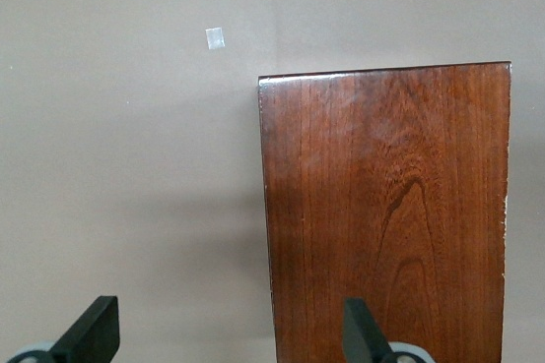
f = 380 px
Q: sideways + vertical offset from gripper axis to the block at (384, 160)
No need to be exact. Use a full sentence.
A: Depth aside, aligning with the block at (384, 160) needs a move of 144 millimetres right and 44 millimetres up.
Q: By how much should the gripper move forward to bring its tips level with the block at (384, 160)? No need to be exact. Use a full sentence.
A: The fingertips would come level with the block at (384, 160) after a forward move of 235 millimetres.
